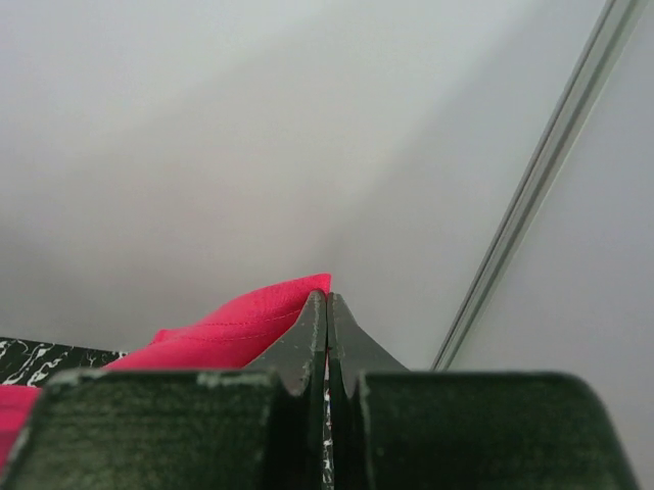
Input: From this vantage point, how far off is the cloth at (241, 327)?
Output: Seen from the camera, the cloth at (241, 327) lies at a depth of 14.8 cm.
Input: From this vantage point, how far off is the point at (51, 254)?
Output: Seen from the camera, the point at (51, 254) lies at a depth of 68.5 cm.
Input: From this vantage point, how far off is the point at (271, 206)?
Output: Seen from the camera, the point at (271, 206) lies at a depth of 61.7 cm.
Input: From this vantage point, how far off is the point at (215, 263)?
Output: Seen from the camera, the point at (215, 263) lies at a depth of 68.7 cm.
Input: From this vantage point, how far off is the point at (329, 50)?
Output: Seen from the camera, the point at (329, 50) lies at a depth of 48.7 cm.
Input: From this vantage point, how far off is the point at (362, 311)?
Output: Seen from the camera, the point at (362, 311) lies at a depth of 74.4 cm.
